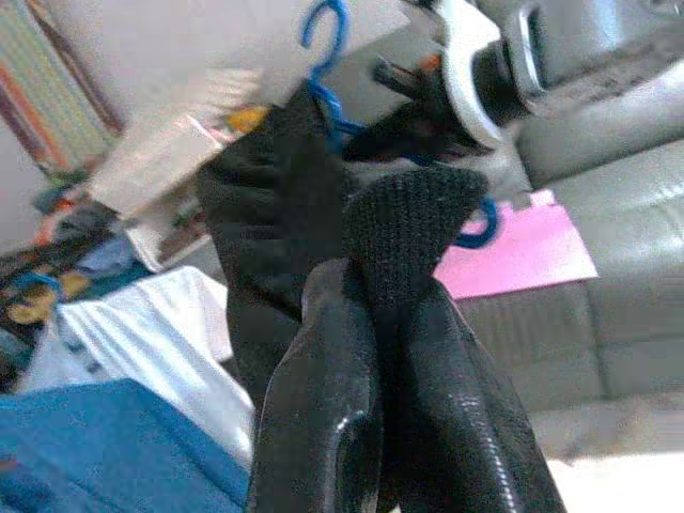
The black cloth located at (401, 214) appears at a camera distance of 6.8 centimeters.
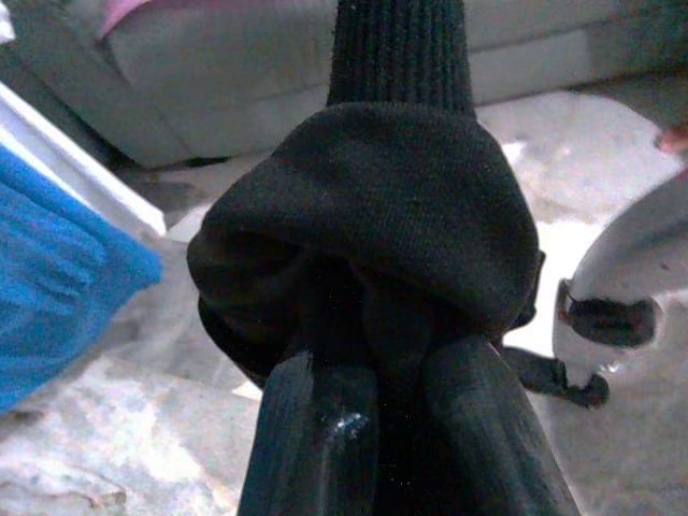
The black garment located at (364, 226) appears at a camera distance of 6.1 centimeters.
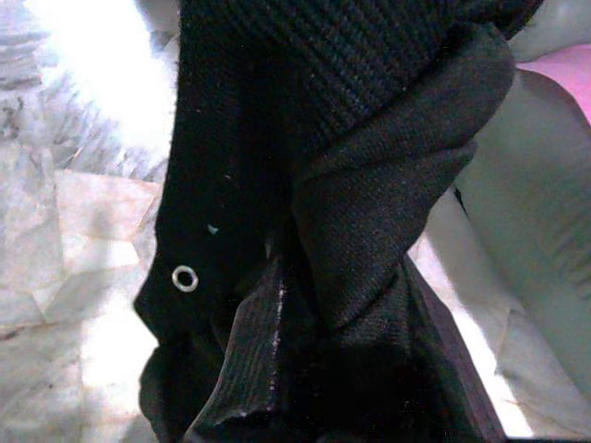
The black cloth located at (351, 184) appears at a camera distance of 5.9 centimeters.
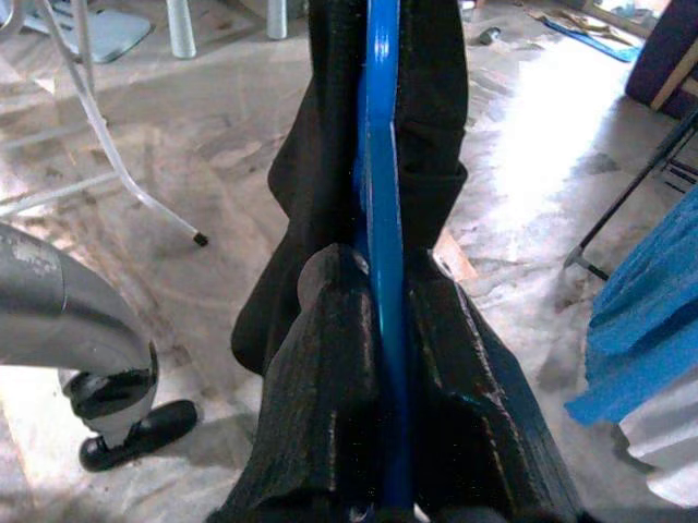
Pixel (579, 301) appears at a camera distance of 113.4 centimeters.
